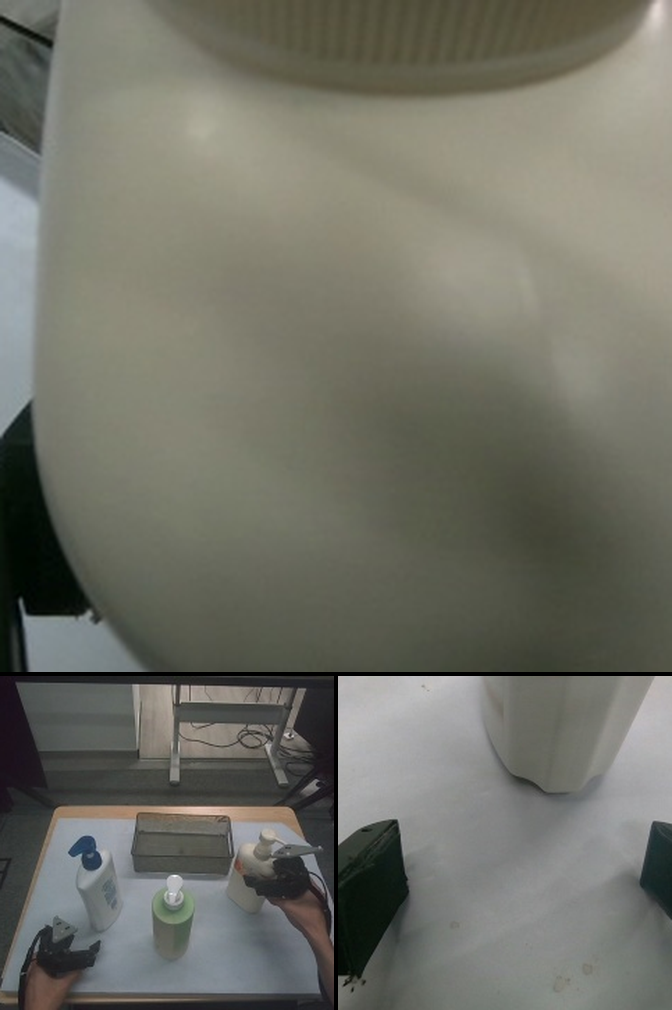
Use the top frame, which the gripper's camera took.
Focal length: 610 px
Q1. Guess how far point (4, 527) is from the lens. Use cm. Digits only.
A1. 6.1

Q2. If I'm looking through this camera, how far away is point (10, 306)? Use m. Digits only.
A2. 0.234

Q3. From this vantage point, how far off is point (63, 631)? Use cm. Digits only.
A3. 17.7

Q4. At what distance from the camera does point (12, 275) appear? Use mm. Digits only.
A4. 242

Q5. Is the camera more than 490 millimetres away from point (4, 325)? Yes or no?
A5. No.

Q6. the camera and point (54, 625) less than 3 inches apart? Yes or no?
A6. No.

